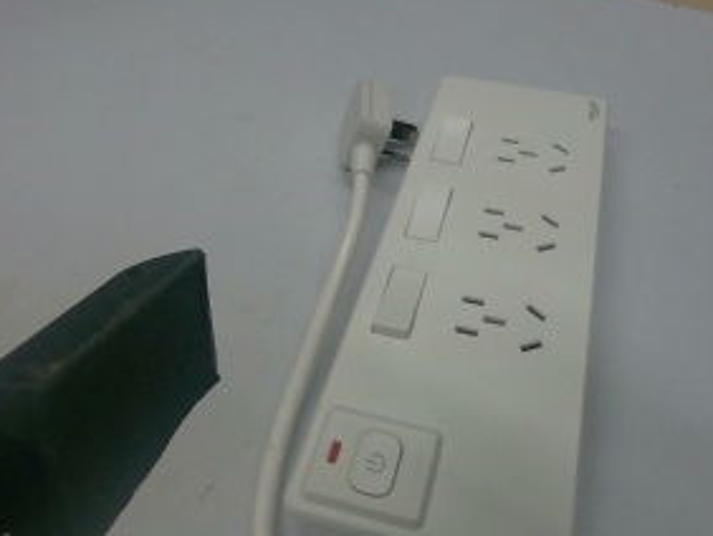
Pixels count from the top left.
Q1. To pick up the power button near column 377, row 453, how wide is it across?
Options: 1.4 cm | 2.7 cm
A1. 1.4 cm

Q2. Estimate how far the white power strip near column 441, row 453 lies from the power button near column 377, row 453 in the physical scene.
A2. 2.0 cm

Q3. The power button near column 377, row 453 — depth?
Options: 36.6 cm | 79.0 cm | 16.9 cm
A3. 16.9 cm

